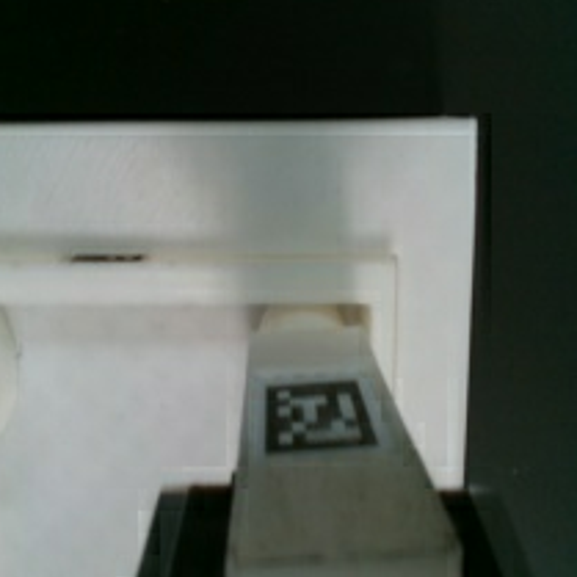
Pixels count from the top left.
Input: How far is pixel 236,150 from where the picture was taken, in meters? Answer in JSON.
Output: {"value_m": 0.115}
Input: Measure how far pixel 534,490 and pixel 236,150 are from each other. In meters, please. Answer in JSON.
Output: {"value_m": 0.125}
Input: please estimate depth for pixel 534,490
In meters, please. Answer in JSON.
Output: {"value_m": 0.154}
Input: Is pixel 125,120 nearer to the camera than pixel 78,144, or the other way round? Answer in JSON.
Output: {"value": "pixel 78,144"}
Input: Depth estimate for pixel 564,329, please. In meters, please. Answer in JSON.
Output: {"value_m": 0.147}
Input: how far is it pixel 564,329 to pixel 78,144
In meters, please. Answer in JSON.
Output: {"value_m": 0.155}
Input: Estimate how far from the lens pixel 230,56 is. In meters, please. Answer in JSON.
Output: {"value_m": 0.139}
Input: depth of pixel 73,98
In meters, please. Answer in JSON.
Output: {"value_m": 0.142}
